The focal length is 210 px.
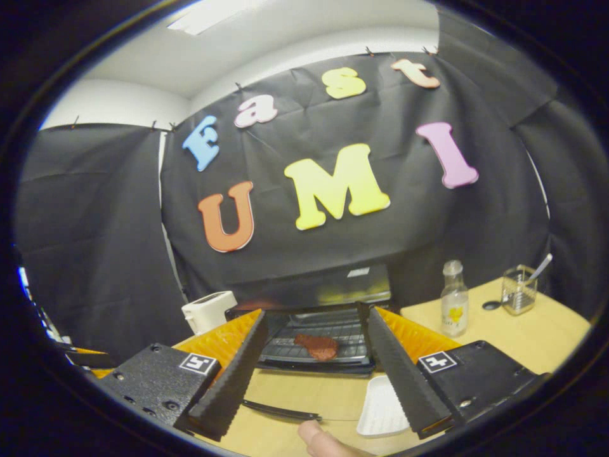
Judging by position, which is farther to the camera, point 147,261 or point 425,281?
point 147,261

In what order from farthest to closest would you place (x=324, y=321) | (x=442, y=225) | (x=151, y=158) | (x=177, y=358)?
(x=151, y=158), (x=442, y=225), (x=324, y=321), (x=177, y=358)

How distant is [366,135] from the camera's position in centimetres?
72.0

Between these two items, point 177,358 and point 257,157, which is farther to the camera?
point 257,157

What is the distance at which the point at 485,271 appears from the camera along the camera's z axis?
0.53 metres

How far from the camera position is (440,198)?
611 millimetres

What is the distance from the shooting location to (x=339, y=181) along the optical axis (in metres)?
0.74

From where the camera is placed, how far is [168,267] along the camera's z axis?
0.78 meters

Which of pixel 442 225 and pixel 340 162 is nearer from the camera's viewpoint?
pixel 442 225

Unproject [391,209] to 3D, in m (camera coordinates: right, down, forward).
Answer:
(0.306, -0.076, 0.674)

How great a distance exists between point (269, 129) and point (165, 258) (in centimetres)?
82.5

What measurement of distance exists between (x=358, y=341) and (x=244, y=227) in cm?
65.4

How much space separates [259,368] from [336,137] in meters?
0.92

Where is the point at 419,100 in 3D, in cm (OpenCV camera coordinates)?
(50.1, -65.5, 63.5)

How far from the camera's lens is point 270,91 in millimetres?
861

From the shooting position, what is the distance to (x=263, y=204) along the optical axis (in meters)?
0.83

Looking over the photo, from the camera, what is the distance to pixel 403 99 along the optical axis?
2.149 ft

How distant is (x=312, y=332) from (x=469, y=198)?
0.74 m

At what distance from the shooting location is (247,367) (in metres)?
0.08

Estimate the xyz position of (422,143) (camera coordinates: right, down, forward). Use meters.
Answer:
(0.455, -0.380, 0.641)

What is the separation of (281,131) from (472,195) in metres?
0.85

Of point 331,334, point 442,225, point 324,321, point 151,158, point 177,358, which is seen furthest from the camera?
point 151,158

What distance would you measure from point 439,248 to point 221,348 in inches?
29.02
